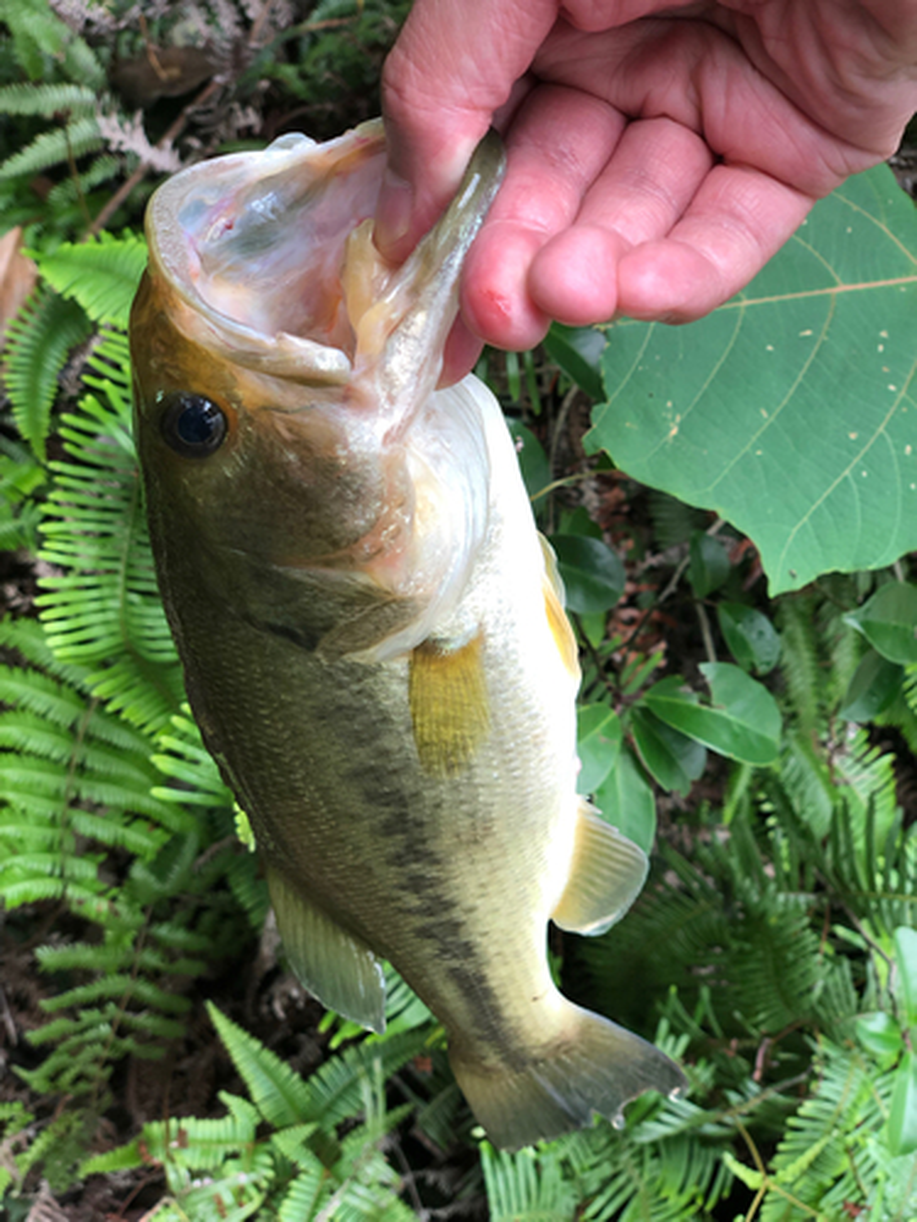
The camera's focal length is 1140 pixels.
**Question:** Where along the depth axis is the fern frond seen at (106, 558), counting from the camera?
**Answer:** 36.0 centimeters

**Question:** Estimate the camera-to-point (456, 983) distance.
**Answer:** 24.8 centimeters

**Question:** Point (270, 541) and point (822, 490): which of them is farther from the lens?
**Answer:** point (822, 490)

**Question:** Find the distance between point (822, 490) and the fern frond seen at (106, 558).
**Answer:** 22.3 centimeters

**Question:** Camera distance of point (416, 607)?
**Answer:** 19.8 centimeters

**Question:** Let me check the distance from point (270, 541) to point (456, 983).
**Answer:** 11.5 centimeters

